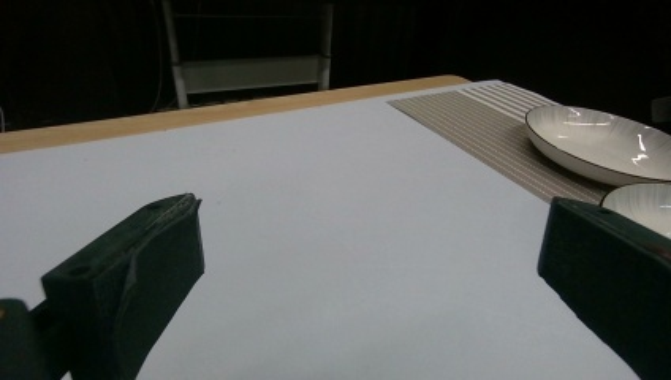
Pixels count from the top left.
1. The surface at (87, 60) further away than the surface at (301, 353)? Reply YES or NO.
YES
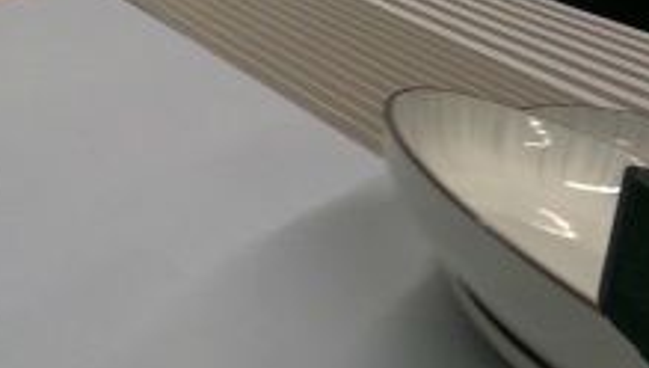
2. The surface at (45, 93) further away than the surface at (354, 292)? Reply YES or NO.
YES
